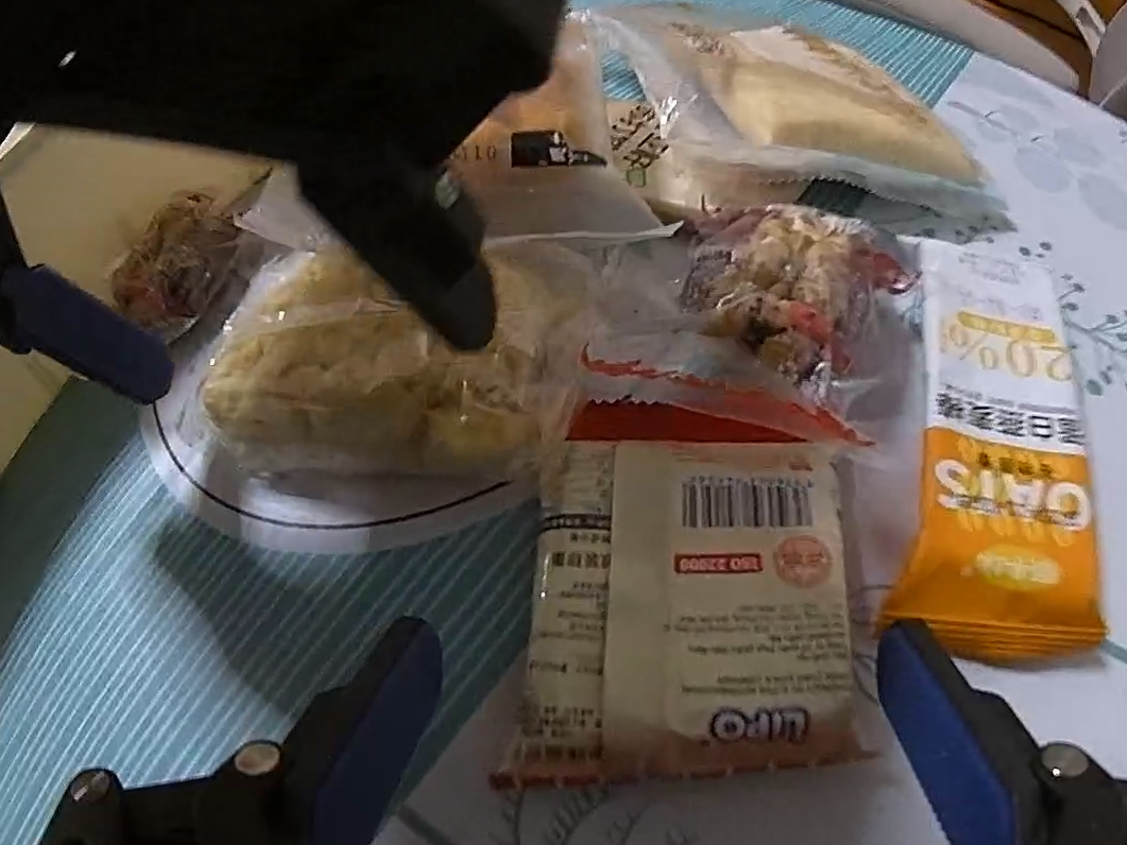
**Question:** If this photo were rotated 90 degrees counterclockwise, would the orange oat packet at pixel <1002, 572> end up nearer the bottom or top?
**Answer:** Top.

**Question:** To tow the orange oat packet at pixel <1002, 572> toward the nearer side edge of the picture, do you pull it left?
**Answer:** No.

